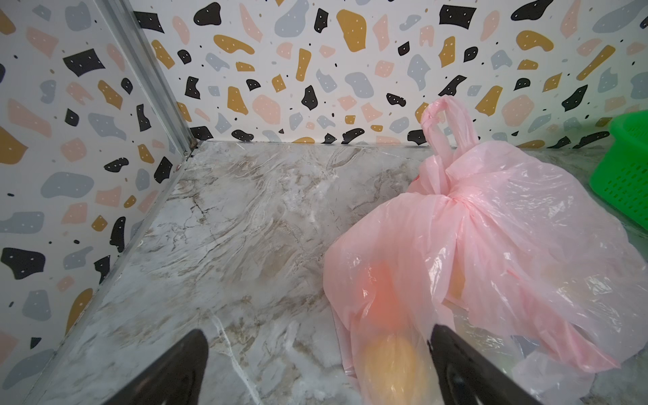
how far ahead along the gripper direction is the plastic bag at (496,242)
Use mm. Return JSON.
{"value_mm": 71}
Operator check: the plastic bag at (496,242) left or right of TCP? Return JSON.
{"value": "right"}
